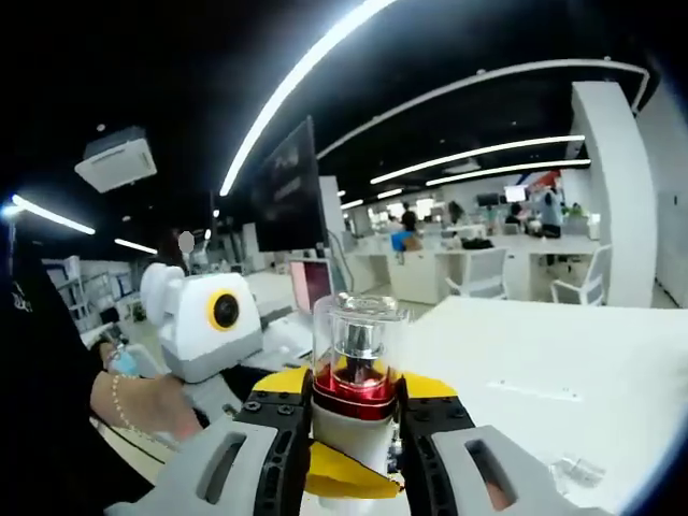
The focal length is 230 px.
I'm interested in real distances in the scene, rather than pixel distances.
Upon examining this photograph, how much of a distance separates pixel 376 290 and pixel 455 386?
3481 mm

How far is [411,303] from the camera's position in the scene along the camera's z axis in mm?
3105

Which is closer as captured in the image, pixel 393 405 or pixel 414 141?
pixel 393 405

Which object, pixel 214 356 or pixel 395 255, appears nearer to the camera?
pixel 214 356

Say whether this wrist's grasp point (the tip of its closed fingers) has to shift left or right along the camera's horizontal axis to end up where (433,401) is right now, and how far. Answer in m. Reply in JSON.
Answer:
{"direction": "right", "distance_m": 0.018}

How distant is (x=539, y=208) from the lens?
3132 mm

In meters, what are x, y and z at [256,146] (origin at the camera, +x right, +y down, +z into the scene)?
(-1.565, -1.885, 2.898)

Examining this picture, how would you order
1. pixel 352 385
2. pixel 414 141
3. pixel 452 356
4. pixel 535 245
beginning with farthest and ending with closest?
pixel 414 141
pixel 535 245
pixel 452 356
pixel 352 385

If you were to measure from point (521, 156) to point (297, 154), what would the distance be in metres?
5.706

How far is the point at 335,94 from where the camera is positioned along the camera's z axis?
2087 mm

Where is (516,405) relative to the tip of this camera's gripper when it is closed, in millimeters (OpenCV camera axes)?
(374, 278, 246)

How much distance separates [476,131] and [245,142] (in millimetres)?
3740

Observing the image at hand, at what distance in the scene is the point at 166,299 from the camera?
0.349 ft

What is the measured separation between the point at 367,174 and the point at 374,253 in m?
2.711

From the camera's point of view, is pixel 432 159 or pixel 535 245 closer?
pixel 535 245

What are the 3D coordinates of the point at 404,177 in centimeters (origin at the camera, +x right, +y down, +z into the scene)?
(117.2, -224.7, 524.2)

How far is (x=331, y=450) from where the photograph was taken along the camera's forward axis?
8.3cm

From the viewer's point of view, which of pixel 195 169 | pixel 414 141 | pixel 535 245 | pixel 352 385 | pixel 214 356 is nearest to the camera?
pixel 352 385

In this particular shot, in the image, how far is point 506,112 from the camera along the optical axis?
7.546ft

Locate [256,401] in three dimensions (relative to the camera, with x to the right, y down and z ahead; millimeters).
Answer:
(-39, 51, 70)

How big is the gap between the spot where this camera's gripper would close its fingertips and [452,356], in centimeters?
66.8

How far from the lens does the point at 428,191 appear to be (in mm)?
5301

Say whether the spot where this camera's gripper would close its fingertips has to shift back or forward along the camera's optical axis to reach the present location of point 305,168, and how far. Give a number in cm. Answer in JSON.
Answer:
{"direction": "forward", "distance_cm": 40.8}

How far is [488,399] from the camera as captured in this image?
436 millimetres

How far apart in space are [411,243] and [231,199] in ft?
13.077

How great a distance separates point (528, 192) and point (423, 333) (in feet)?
16.214

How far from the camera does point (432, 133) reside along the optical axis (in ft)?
10.971
